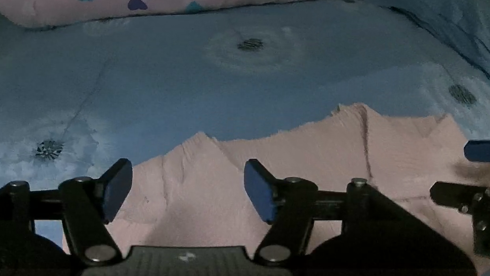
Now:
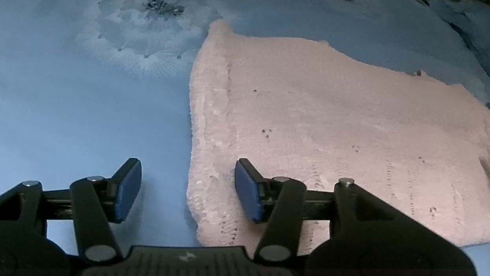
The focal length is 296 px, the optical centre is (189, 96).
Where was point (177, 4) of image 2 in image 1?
[61, 141]
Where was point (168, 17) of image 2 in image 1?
[48, 162]
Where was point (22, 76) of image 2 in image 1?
out of view
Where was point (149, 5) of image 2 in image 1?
[38, 150]
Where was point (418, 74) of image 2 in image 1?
[336, 113]
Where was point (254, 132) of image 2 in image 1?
out of view
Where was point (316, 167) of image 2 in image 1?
out of view
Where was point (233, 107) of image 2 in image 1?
hidden
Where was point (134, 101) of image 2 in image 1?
hidden
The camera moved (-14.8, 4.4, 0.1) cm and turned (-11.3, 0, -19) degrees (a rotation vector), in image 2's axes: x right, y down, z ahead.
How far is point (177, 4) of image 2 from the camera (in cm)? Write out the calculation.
In image 1: (61, 141)
Lens distortion: too large to triangulate
Depth ≈ 34.4 cm
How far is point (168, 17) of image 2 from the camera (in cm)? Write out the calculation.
In image 1: (48, 162)
Lens distortion: too large to triangulate
Depth ≈ 32.2 cm
